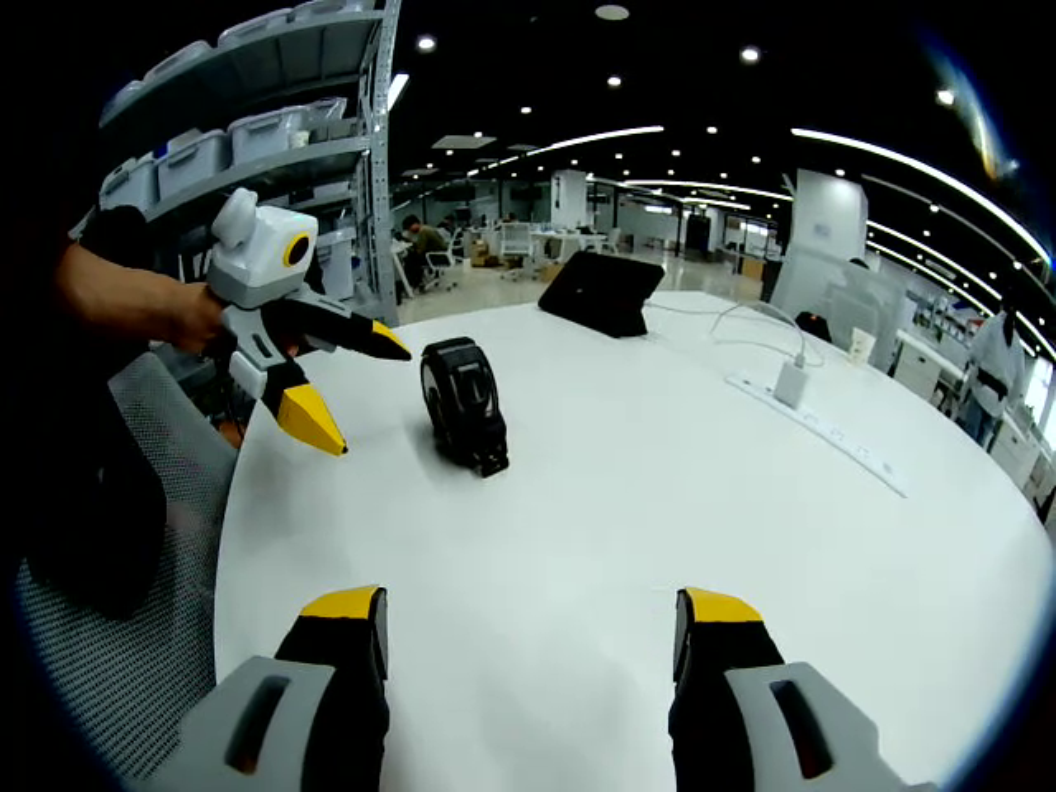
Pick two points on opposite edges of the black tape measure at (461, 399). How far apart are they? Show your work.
Actual size ~ 10.8 cm
Edge pixels: (447, 340), (480, 474)
Apparent size = sqrt((480 - 447)**2 + (474 - 340)**2) = 138 px
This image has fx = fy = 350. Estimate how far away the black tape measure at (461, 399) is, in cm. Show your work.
Depth = focal length * actual size / apparent size = 350 * 10.8 / 138 = 27.4 cm
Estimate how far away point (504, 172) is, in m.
4.96
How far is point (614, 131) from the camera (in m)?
3.61
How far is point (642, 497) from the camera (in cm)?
24.3
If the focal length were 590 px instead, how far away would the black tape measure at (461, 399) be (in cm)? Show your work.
Depth = focal length * actual size / apparent size = 590 * 10.8 / 138 = 46.2 cm
